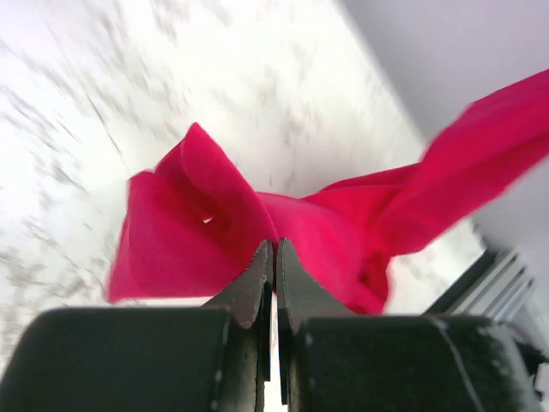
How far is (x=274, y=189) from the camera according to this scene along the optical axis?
0.51 meters

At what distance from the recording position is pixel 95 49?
45.5 centimetres

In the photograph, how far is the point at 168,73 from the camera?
1.606 feet

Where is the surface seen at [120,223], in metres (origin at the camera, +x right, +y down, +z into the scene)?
(-0.195, 0.020, 0.410)

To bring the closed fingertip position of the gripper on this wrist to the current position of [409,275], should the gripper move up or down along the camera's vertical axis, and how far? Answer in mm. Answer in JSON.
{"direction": "down", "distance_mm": 95}

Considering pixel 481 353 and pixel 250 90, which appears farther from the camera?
pixel 250 90

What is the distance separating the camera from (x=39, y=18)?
43.7cm

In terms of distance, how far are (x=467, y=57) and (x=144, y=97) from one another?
55.9 centimetres

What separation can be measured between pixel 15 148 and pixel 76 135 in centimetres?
6.6

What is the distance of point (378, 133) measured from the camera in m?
0.62

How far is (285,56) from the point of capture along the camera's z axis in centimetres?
58.6

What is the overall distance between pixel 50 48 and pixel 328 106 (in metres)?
0.42

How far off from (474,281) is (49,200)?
2.288 ft

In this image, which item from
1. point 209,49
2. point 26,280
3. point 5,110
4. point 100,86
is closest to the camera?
point 26,280

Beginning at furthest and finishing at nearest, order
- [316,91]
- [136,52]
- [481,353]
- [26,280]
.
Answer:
[316,91] > [136,52] > [26,280] > [481,353]

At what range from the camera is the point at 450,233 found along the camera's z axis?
0.63 meters

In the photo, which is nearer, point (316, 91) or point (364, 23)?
point (316, 91)

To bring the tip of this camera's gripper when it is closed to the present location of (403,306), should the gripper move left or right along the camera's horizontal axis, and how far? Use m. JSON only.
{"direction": "right", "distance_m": 0.204}

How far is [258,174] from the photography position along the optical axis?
503mm

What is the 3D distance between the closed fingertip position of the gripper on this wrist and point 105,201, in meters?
0.34

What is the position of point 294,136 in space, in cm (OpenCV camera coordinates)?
(2.5, -11.6, 54.8)

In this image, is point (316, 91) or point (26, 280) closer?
point (26, 280)

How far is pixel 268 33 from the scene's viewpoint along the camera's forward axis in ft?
1.92

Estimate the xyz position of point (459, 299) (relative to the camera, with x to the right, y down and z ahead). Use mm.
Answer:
(324, 165, 599)

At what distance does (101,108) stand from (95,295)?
239 millimetres

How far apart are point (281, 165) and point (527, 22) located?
441 mm

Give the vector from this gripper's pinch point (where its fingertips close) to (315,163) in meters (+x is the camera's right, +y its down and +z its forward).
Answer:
(0.060, -0.090, 0.400)
